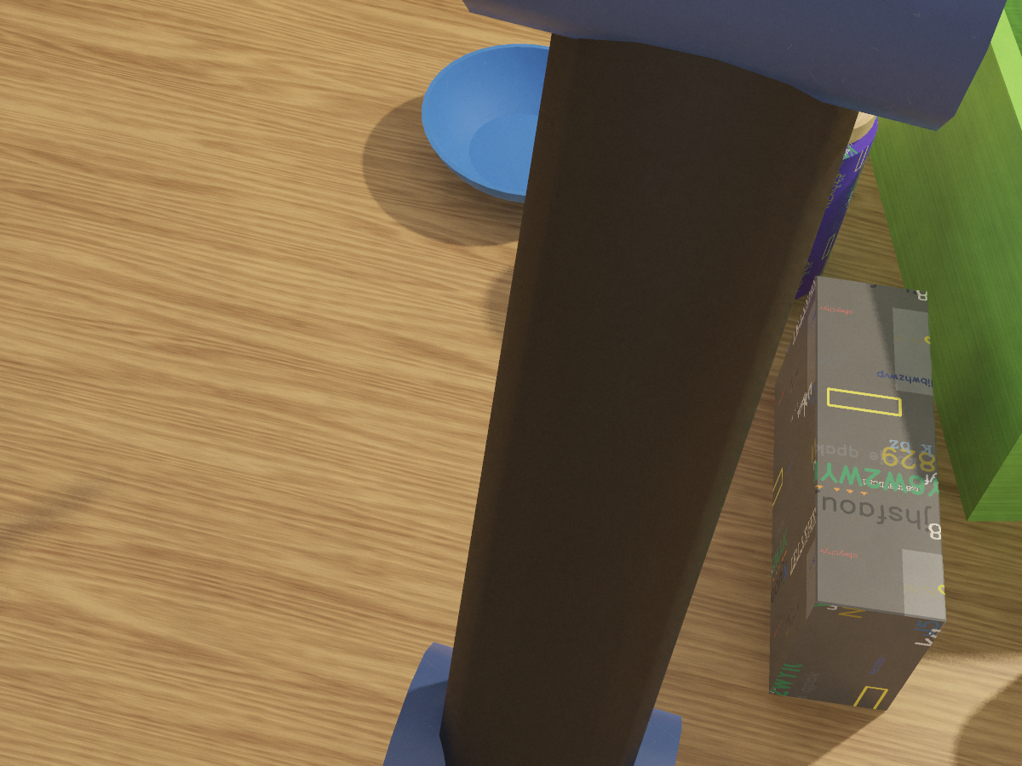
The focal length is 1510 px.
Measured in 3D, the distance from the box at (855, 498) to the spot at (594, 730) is 26.9 cm.
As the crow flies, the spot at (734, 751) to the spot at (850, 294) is 23.6 cm.
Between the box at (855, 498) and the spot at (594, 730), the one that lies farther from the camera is the box at (855, 498).
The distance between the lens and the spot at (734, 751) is 71.7 cm.
